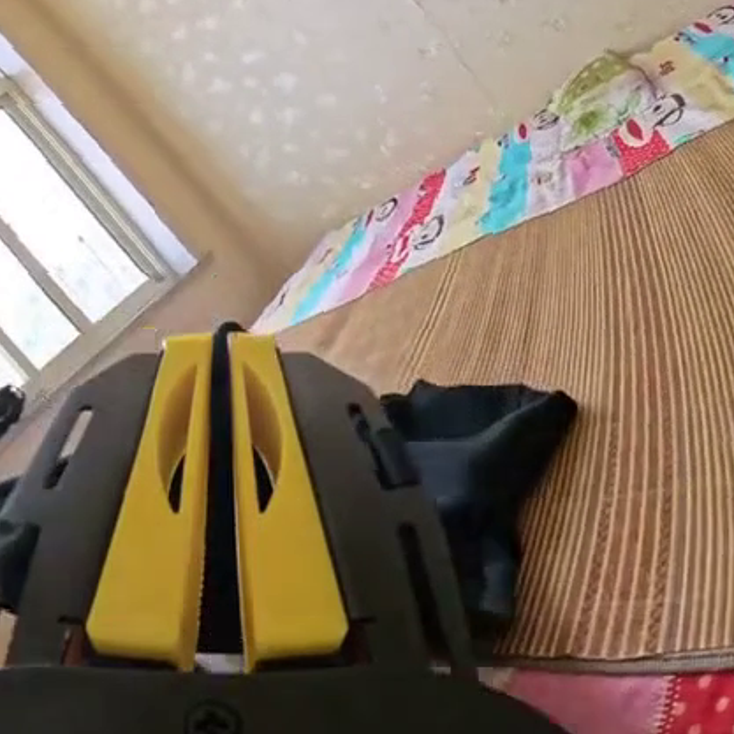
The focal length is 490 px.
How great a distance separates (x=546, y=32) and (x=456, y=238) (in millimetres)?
898

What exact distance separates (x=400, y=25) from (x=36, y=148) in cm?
189.5

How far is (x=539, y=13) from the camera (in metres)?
1.424

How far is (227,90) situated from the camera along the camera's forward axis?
1.955 meters

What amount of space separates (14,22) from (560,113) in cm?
261.9

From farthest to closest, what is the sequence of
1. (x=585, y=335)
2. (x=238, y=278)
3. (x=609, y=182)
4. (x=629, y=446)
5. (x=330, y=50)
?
(x=238, y=278), (x=330, y=50), (x=609, y=182), (x=585, y=335), (x=629, y=446)

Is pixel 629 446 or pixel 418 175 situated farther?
pixel 418 175

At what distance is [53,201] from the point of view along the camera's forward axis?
204.7 cm

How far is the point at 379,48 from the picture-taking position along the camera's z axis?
66.07 inches

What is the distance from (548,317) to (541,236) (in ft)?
0.980

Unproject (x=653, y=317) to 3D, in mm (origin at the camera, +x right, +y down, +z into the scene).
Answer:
(392, -60, 632)

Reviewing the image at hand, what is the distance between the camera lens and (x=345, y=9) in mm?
1601

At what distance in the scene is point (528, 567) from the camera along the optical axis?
480 mm

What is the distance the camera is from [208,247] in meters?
2.330

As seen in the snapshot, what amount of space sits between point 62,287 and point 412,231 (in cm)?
164.4

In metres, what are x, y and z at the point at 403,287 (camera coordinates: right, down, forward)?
(0.097, -0.198, 1.265)

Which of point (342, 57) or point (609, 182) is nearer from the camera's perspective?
point (609, 182)

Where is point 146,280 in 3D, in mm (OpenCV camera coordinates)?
(-1107, -444, 2322)

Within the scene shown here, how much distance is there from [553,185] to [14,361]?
2.136m

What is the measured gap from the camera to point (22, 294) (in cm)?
187.2

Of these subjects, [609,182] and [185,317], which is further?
[185,317]

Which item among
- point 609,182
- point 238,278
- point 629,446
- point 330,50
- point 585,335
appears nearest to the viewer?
point 629,446

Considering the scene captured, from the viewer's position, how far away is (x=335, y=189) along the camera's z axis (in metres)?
2.144
